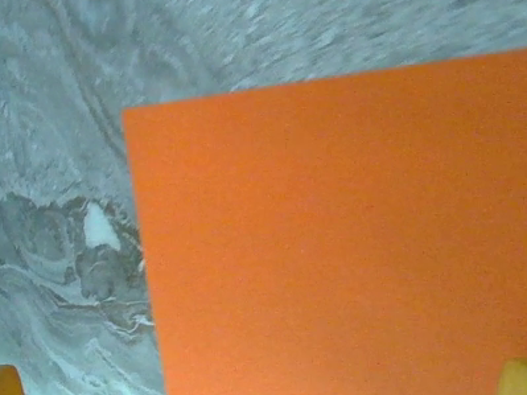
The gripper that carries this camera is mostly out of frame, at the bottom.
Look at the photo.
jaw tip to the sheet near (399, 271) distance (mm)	43
